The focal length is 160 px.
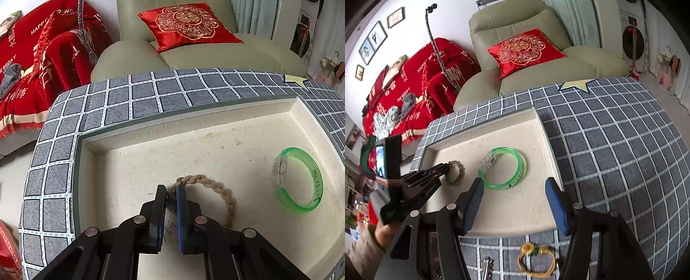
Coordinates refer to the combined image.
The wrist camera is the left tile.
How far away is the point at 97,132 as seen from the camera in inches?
5.48

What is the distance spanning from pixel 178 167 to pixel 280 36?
1.258 m

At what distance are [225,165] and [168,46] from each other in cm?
60.9

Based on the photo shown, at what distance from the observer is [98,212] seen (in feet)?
0.387

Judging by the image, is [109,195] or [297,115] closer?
[109,195]

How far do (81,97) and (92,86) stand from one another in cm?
3.1

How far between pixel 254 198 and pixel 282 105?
0.464 feet

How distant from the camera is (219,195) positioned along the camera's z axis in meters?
0.126

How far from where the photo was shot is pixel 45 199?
0.122 m

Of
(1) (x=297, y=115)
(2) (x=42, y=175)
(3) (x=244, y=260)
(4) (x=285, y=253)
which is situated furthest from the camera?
(1) (x=297, y=115)

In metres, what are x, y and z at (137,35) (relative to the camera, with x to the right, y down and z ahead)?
(-0.195, -0.601, 0.731)

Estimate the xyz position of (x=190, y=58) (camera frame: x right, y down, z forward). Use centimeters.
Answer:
(6.5, -29.5, 50.8)

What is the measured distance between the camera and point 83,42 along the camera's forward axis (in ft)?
1.566

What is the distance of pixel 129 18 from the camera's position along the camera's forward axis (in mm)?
685

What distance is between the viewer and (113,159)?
15.2 cm

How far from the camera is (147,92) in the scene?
22.7cm

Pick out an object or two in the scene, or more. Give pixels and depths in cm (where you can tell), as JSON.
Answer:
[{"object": "red cushion", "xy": [185, 24], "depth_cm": 57.2}, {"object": "shallow white tray", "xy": [195, 133], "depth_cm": 16.8}, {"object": "translucent green bangle", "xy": [317, 181]}, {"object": "braided tan rope bracelet", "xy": [220, 188]}]

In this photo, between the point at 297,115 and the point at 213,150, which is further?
the point at 297,115
